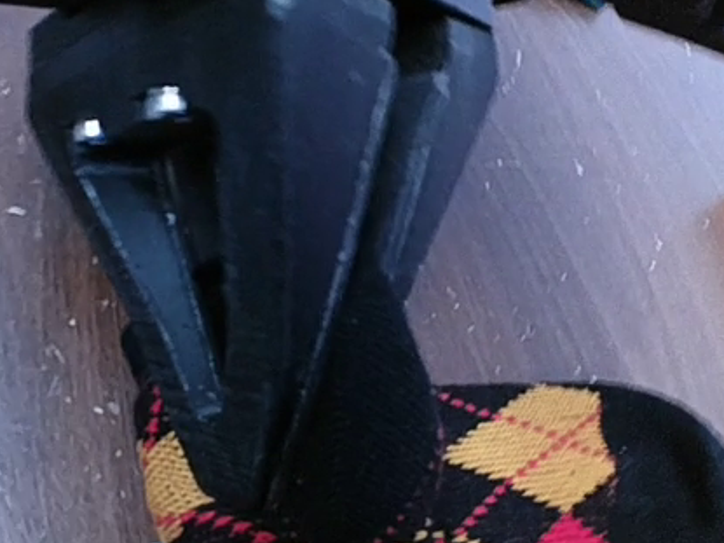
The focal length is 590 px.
true distance the spot at (44, 463) to the spot at (482, 105): 10.4cm
the spot at (44, 463) depth value: 10.0cm
the spot at (632, 77) depth from viewpoint: 30.5cm
range the spot at (536, 126) to the spot at (168, 34): 19.0cm
